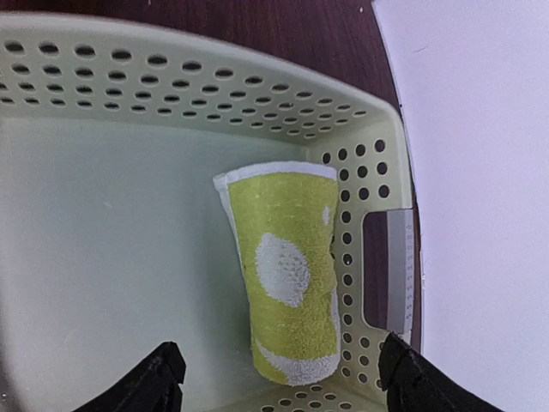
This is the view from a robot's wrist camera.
**Question:** From the camera's perspective, does the hand sit right or left of the basket at <123, 119>?
**Answer:** right

**Question:** Which is it in the photo: is the lime-green towel at <279, 203> to the left or to the right of the basket at <123, 119>?
**Answer:** right

**Question:** If you start at the lime-green towel at <279, 203> and move toward the basket at <123, 119> in the picture, do you go down or up?
**Answer:** up

